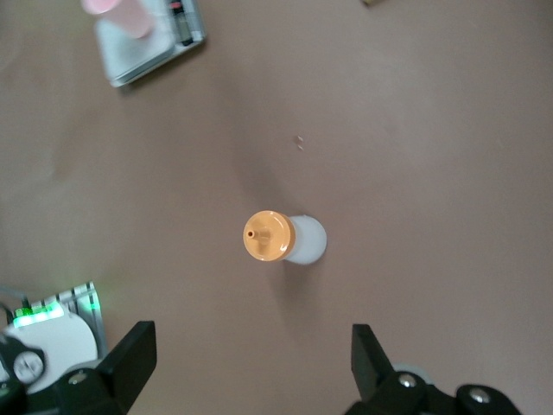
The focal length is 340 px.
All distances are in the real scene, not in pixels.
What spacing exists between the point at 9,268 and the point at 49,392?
2.514 ft

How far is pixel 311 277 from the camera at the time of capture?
488 millimetres

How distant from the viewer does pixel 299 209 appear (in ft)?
1.658

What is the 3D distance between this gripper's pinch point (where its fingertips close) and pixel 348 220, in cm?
33.9

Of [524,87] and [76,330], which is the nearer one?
[524,87]

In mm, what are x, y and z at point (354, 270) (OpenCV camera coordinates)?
(107, 86, 470)

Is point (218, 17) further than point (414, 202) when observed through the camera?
Yes

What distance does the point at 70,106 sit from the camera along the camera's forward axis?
684mm

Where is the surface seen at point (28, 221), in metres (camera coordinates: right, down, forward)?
(-0.520, 0.026, 0.686)

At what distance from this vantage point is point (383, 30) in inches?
19.57

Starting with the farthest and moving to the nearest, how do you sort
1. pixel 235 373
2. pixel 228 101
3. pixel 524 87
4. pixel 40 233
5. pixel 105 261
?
1. pixel 40 233
2. pixel 105 261
3. pixel 228 101
4. pixel 235 373
5. pixel 524 87

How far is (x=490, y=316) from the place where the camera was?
41.2 cm

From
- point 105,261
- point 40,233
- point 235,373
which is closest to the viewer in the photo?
point 235,373

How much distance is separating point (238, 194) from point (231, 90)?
0.592 feet

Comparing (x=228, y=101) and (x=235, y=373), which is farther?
(x=228, y=101)

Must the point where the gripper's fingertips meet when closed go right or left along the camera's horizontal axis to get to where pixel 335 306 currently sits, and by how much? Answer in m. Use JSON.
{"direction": "right", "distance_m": 0.091}

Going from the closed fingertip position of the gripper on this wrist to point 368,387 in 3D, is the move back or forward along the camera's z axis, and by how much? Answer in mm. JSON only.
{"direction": "back", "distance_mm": 44}

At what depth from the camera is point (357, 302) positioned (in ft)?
1.521

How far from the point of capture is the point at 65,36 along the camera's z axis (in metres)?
0.714

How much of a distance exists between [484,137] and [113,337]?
664mm

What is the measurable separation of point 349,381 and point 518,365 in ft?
0.673

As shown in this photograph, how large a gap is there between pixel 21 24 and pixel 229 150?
0.640m

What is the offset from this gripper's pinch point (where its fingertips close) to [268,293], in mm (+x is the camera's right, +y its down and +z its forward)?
(-5, 68, 342)

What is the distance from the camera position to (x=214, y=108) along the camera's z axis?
0.574 m

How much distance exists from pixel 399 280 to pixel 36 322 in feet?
1.931

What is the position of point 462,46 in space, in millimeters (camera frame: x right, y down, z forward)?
(255, -225, 459)

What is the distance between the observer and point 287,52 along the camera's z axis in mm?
543
